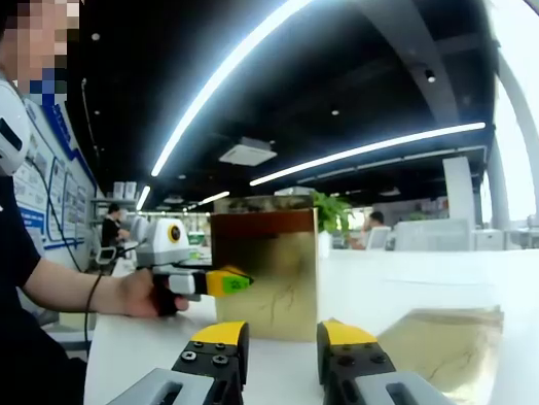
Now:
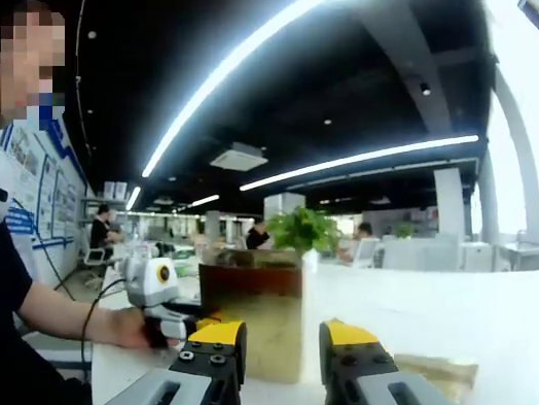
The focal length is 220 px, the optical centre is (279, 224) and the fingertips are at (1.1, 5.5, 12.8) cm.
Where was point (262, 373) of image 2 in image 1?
[275, 333]
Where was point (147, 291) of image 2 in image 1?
[157, 249]
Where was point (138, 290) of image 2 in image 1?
[147, 248]
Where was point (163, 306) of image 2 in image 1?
[172, 266]
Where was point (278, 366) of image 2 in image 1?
[291, 327]
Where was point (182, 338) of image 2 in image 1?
[191, 294]
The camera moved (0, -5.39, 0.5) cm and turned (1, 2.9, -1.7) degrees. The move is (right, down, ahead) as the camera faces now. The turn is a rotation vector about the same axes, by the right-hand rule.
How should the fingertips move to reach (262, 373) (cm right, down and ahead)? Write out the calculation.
Same point in image 1: (275, 333)
Lens distortion: too large to triangulate
Estimated depth ≈ 22.1 cm
Right of the camera ≈ -2.1 cm
Down from the camera ≈ 18.1 cm
From the fingertips = (right, down, depth) − fingertips = (-2.1, 18.1, 22.1) − (1.1, 5.5, 12.8) = (-3.2, 12.6, 9.3) cm
Between the fingers? no
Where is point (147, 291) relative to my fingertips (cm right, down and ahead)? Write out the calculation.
Same point in image 1: (157, 249)
Lens distortion: too large to triangulate
Estimated depth ≈ 23.6 cm
Right of the camera ≈ -17.1 cm
Down from the camera ≈ 8.6 cm
From the fingertips = (right, down, depth) − fingertips = (-17.1, 8.6, 23.6) − (1.1, 5.5, 12.8) = (-18.2, 3.1, 10.8) cm
Between the fingers? no
